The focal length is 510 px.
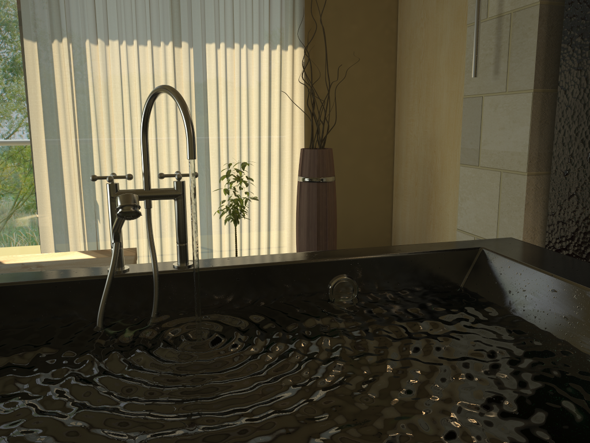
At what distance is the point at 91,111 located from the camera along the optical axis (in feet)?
10.5

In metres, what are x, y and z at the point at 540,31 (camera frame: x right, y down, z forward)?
(0.90, -0.66, 1.86)

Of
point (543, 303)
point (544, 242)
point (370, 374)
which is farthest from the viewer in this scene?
point (544, 242)

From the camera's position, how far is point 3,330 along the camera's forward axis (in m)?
1.22

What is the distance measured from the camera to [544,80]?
190 cm

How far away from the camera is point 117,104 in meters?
3.24

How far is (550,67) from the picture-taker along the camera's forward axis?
74.7 inches

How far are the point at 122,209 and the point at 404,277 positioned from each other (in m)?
0.81

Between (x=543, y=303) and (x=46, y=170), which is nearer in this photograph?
(x=543, y=303)

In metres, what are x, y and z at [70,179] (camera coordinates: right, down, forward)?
(-1.43, -0.22, 3.24)

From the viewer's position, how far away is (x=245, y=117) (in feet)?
11.3

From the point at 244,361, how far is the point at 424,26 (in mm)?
2848

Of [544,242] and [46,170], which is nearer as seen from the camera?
[544,242]

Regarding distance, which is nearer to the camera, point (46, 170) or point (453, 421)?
point (453, 421)

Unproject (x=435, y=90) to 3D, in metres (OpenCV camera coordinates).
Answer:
(0.88, -0.77, 3.19)

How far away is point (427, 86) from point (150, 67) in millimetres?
1777

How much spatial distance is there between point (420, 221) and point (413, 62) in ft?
3.53

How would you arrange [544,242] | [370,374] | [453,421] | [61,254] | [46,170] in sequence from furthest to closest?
[46,170], [61,254], [544,242], [370,374], [453,421]

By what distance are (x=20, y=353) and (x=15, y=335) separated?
118mm

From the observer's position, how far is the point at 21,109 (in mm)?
3290

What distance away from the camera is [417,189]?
3.48 metres

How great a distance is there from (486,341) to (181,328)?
708 mm

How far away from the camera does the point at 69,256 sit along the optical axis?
2832 millimetres
